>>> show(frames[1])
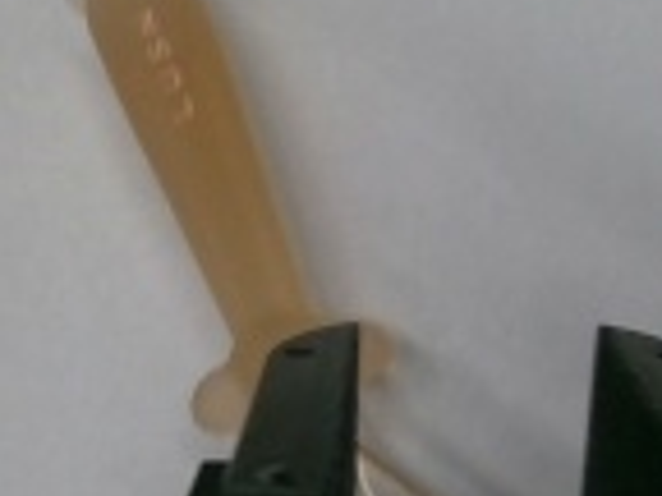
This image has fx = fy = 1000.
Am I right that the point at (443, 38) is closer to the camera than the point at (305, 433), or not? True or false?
false
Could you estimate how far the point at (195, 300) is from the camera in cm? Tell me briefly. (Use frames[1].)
Around 14.7 cm.
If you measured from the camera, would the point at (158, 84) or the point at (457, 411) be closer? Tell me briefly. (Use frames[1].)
Closer: the point at (457, 411)
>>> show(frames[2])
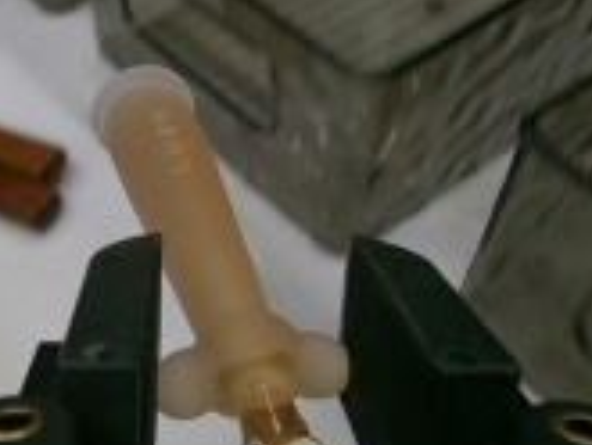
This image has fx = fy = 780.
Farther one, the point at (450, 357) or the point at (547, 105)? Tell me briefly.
The point at (547, 105), by depth.
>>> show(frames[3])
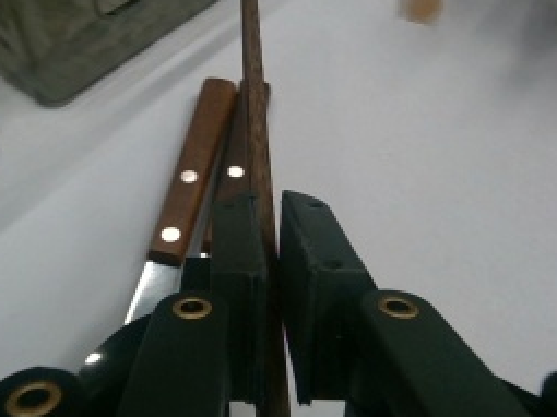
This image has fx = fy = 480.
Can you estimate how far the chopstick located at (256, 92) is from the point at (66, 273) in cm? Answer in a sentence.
They're about 10.0 cm apart.
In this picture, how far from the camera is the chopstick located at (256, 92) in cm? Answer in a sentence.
The camera is 12.0 cm from the chopstick located at (256, 92).
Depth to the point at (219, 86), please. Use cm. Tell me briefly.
21.7 cm or so.
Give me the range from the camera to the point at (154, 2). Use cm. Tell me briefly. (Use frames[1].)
17.2 cm from the camera.
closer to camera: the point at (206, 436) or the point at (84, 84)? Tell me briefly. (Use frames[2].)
The point at (206, 436), by the look of it.
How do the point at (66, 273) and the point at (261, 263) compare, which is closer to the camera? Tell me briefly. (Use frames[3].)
Going with the point at (261, 263).
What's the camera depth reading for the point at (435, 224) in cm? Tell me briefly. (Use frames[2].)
27.1 cm.
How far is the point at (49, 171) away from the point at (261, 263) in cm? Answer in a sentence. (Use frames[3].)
The distance is about 14.7 cm.
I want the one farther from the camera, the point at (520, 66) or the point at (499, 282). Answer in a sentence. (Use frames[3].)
The point at (520, 66), it's more distant.
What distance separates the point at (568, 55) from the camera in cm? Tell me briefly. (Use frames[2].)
Roughly 27.4 cm from the viewpoint.
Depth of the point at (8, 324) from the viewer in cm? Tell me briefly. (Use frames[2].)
23.6 cm.
